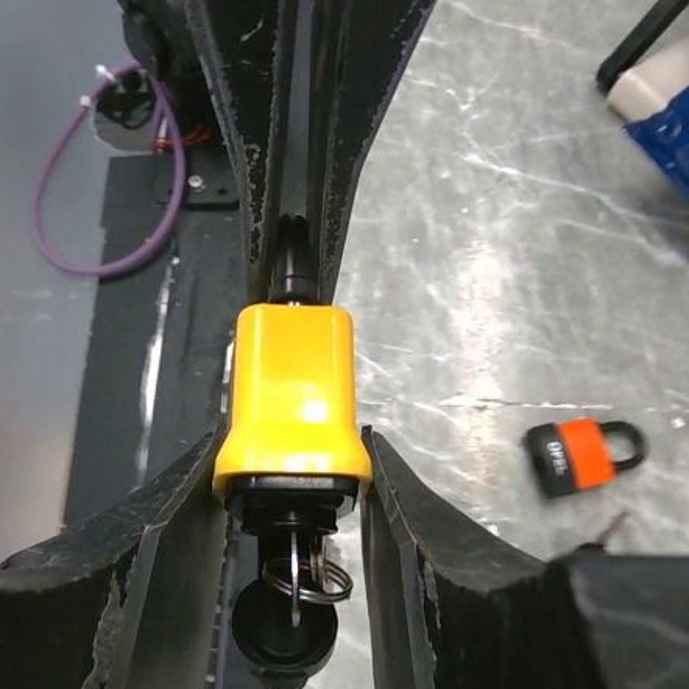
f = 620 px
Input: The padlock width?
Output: Approximately 4.1 cm.
